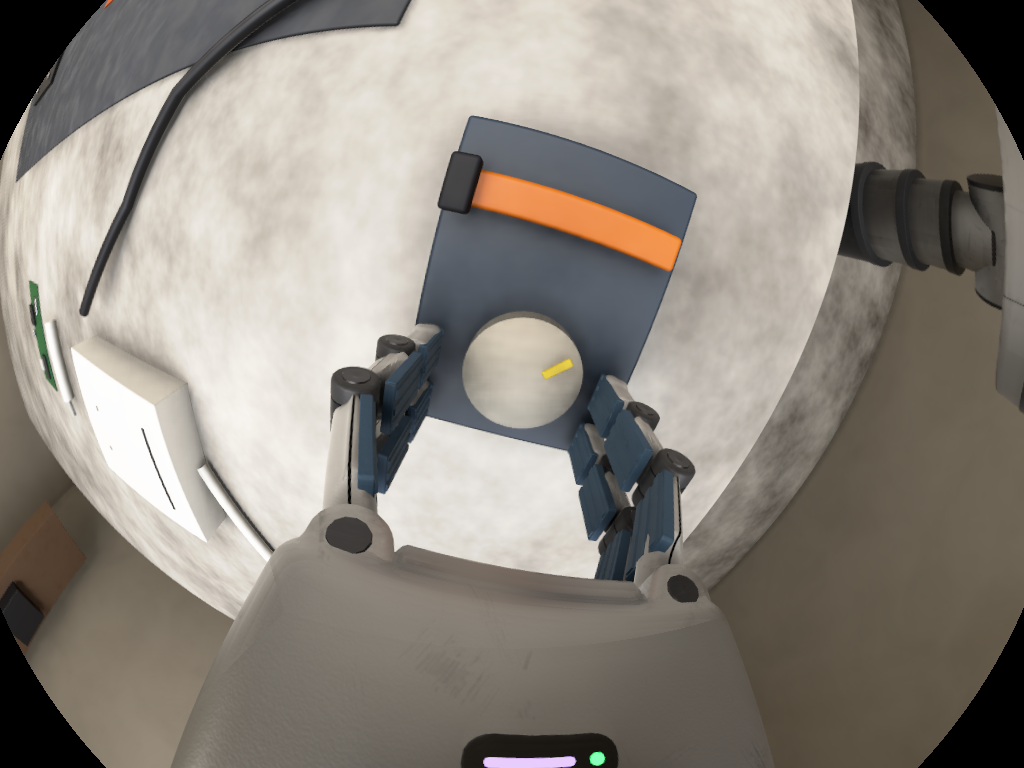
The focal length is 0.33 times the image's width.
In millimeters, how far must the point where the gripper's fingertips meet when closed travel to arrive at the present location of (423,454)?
119

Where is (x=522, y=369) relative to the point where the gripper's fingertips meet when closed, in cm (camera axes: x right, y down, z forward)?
(0.5, -1.8, -1.0)

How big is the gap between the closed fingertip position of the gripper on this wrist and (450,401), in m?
0.037

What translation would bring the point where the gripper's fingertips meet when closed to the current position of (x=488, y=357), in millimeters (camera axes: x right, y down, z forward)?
(-9, -23, -9)

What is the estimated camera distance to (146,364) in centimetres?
20.8

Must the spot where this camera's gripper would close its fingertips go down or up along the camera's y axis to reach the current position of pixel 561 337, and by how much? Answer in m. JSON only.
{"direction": "up", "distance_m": 0.032}

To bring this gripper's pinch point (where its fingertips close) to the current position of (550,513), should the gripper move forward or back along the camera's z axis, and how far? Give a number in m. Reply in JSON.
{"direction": "forward", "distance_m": 0.115}

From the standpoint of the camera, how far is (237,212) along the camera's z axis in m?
0.162

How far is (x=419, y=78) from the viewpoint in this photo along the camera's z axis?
133 mm

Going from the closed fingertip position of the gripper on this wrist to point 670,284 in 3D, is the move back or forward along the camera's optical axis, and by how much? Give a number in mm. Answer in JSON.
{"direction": "forward", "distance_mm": 36}

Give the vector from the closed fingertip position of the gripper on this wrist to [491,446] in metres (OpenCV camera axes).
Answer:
(-0.014, 0.032, 0.087)

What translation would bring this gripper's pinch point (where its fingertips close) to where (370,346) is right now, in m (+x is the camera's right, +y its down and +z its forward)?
(-0.091, -0.037, 0.057)

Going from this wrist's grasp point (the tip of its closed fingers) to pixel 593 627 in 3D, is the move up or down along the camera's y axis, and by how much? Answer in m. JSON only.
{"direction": "down", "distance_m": 0.024}

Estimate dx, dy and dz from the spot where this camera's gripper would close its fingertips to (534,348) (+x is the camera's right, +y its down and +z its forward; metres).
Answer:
(0.010, -0.027, -0.012)

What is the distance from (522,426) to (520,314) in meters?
0.052

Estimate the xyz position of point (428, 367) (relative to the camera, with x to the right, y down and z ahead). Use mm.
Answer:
(-34, -7, 134)

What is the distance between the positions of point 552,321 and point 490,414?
0.050 metres

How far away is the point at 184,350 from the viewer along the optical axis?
0.206 meters

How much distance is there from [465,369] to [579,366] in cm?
5.0

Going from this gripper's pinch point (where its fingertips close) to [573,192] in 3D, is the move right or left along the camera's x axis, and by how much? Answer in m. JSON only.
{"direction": "right", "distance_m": 0.027}
